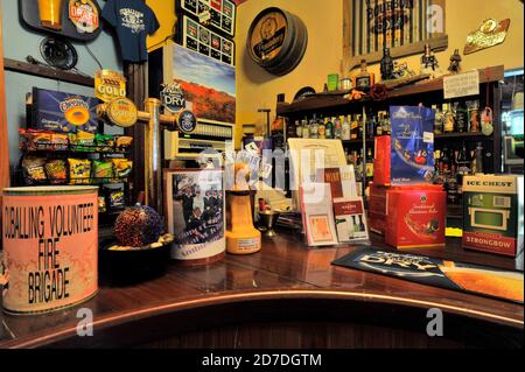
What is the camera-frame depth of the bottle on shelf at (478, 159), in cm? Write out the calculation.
Opposite edges: (477, 142), (477, 173)
Actual span parallel to the image plane ≈ 23.4 cm
Span in the image = 173 - 142 = 31 px
Focal length ≈ 300 px
Depth = focal length · actual span / span in the image = 300 · 23.4 / 31 = 226.5 cm
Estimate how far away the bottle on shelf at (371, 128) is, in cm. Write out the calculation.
Opposite edges: (371, 113), (371, 140)
Actual span parallel to the image plane ≈ 23.7 cm
Span in the image = 140 - 113 = 27 px
Depth = focal length · actual span / span in the image = 300 · 23.7 / 27 = 263.3 cm
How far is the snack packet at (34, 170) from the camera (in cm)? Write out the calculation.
Opposite edges: (34, 156), (34, 185)
Actual span parallel to the image plane ≈ 18.0 cm
Span in the image = 185 - 156 = 29 px
Depth = focal length · actual span / span in the image = 300 · 18.0 / 29 = 186.2 cm
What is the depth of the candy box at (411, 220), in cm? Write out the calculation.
Opposite edges: (415, 183), (415, 247)
Actual span parallel to the image plane ≈ 18.5 cm
Span in the image = 247 - 183 = 64 px
Depth = focal length · actual span / span in the image = 300 · 18.5 / 64 = 86.7 cm
